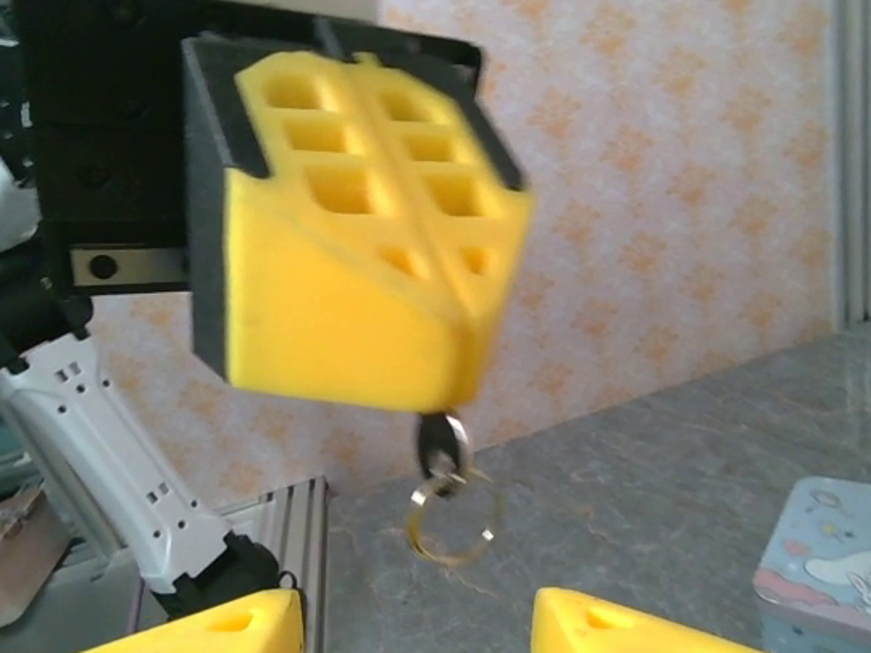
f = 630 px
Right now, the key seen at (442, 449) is 25 mm from the gripper tips.
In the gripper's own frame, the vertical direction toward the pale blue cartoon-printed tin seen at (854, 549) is down.
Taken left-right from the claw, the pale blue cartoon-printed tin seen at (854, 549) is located 280 mm right.
